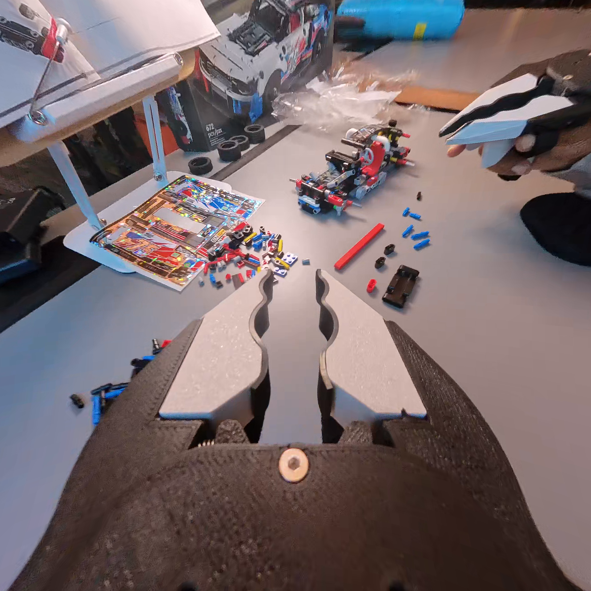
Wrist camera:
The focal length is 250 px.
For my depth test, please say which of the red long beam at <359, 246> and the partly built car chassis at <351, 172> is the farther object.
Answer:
the partly built car chassis
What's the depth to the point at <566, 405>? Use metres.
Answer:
about 0.203 m
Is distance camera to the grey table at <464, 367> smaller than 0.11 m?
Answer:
no
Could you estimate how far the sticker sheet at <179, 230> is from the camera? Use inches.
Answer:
about 14.1 in
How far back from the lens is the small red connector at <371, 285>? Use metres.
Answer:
about 0.280 m
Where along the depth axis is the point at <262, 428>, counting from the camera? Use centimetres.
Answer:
about 20.5 cm
